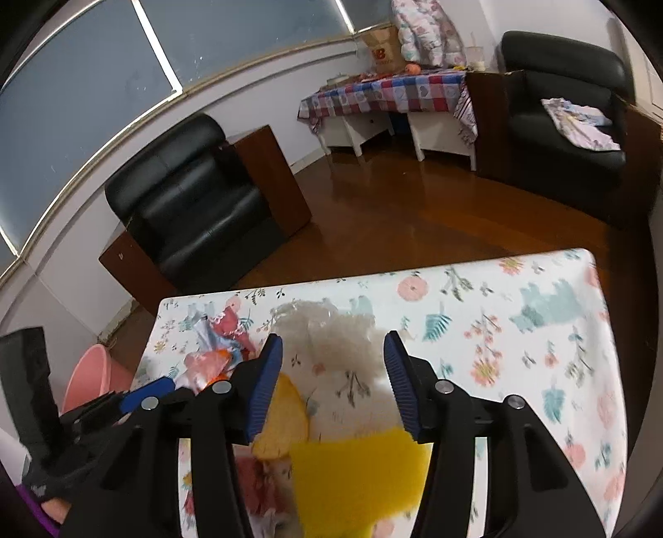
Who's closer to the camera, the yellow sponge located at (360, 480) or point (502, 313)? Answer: The yellow sponge located at (360, 480)
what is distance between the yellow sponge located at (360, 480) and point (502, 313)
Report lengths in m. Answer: 0.148 m
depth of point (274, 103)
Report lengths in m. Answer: 1.535 m
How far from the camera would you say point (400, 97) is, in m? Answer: 1.085 m
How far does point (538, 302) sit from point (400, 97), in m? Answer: 1.349 m
